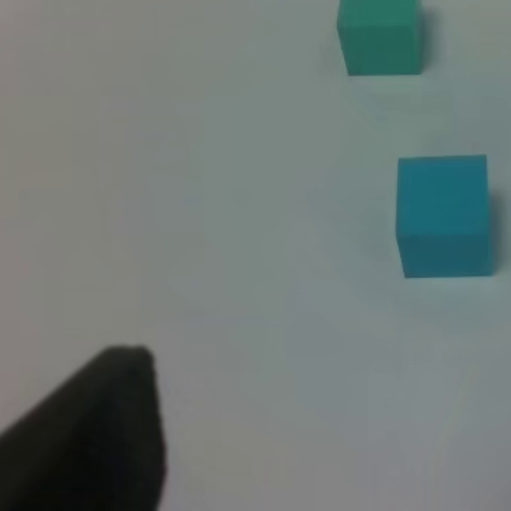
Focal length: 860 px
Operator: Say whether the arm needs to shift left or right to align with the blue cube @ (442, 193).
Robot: Right, judging by the image.
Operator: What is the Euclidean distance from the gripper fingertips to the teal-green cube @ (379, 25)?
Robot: That's about 32.0 centimetres.
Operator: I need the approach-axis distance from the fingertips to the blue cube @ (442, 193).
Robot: Something like 22.6 centimetres.
